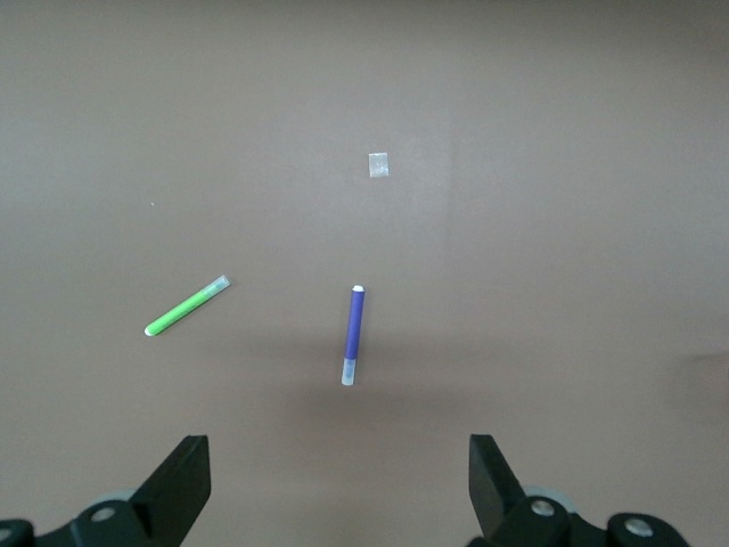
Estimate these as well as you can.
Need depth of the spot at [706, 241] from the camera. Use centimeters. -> 55.6
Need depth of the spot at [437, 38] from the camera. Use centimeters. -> 55.1
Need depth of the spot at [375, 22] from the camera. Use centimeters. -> 55.3
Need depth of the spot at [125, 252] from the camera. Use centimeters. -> 59.2
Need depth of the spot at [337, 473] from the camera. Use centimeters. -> 60.2
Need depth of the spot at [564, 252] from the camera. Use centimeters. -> 56.5
